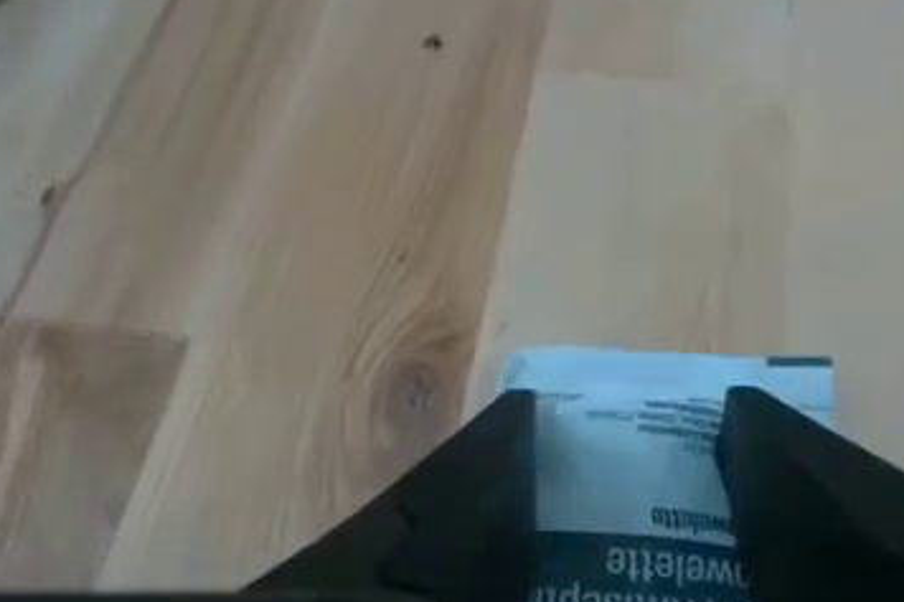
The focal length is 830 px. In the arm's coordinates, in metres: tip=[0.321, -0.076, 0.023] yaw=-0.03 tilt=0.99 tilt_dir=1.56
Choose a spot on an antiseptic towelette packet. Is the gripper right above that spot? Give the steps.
Antiseptic towelette packet: pixel (631, 562)
Where the gripper would land: (637, 433)
Offset right in the picture ≈ -0.001 m
Offset up in the picture ≈ -0.017 m
Picture right, in the arm's axes = (cos(yaw), sin(yaw)) = (cos(-0.03), sin(-0.03)) = (1.000, -0.030)
Picture up, in the arm's axes = (-sin(yaw), cos(yaw)) = (0.030, 1.000)
Move = offset right · picture right + offset up · picture up = -0.001 · (1.000, -0.030) + (-0.017) · (0.030, 1.000) = (-0.002, -0.017) m
Goal = tip + move = (0.321, -0.076) + (-0.002, -0.017) = (0.319, -0.093) m
Length of the move = √((-0.002)² + (-0.017)²) = 0.017 m
Lined up (within 0.02 m)? 0.017 < 0.02, so yes
